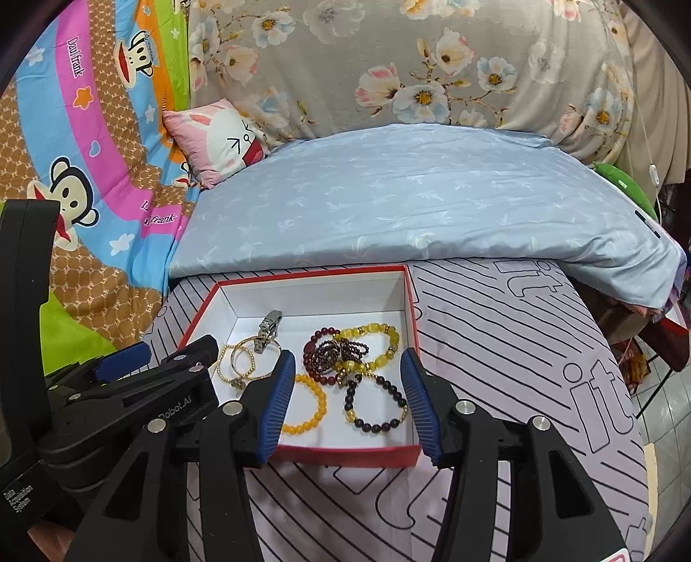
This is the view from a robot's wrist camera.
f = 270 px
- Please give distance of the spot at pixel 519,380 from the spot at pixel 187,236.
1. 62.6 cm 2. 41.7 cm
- 1
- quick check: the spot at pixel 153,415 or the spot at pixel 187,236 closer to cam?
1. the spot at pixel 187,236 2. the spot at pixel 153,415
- 2
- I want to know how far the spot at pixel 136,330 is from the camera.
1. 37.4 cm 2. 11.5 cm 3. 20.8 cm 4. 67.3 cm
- 1
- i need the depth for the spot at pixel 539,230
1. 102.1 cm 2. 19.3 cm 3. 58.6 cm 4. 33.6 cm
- 4
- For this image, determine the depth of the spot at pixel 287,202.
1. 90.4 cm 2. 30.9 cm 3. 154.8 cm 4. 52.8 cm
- 4
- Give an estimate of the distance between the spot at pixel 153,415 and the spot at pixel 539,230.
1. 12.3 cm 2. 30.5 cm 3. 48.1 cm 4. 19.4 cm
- 3
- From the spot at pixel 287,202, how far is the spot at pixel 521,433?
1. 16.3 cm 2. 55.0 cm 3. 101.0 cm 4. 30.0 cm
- 2
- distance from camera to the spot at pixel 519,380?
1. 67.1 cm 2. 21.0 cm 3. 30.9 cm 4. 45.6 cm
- 2
